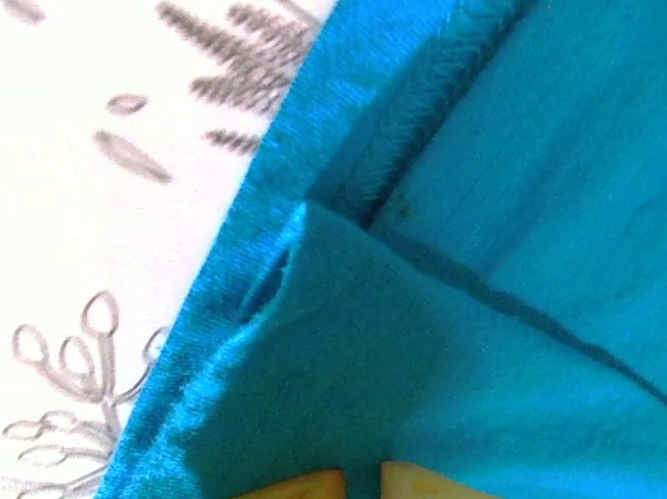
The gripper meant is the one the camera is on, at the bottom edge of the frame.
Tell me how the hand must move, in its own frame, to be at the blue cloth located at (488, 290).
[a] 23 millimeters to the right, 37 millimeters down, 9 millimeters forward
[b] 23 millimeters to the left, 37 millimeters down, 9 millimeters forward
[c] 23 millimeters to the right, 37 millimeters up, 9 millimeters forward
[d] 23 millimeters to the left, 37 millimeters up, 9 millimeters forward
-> [c]
